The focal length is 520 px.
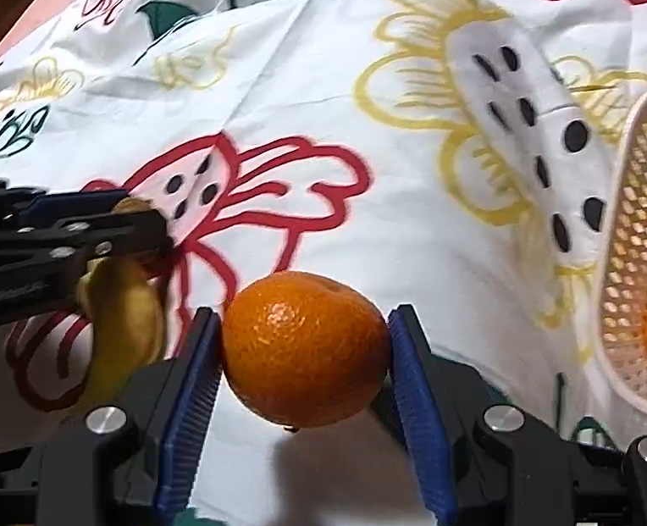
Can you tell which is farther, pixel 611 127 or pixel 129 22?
pixel 129 22

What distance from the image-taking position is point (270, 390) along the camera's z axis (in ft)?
0.365

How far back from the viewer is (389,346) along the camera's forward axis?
0.121 meters

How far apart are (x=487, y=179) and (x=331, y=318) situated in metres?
0.128

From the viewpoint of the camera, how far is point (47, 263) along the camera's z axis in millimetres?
148

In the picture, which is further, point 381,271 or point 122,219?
point 122,219

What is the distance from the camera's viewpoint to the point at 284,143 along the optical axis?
0.236m

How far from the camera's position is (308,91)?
0.822 ft

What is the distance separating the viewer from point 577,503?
0.231ft

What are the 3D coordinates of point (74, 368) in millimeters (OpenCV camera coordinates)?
(-109, 50, 210)

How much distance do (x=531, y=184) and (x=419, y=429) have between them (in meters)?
0.183

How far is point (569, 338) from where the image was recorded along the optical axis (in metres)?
0.221

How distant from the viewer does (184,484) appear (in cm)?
8.2

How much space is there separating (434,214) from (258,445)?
10.3 centimetres

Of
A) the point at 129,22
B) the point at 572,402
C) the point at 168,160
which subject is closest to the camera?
the point at 572,402

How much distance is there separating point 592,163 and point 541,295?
107 mm

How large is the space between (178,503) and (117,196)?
7.61 inches

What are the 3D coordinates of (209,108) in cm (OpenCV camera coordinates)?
(-6.5, -8.7, 28.3)

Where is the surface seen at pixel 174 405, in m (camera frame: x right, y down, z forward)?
(-0.026, 0.026, 0.088)

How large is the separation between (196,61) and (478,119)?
18.3 cm

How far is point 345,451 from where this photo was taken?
0.141m

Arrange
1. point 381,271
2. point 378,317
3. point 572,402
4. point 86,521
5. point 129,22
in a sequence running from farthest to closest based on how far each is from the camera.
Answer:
point 129,22 → point 572,402 → point 381,271 → point 378,317 → point 86,521
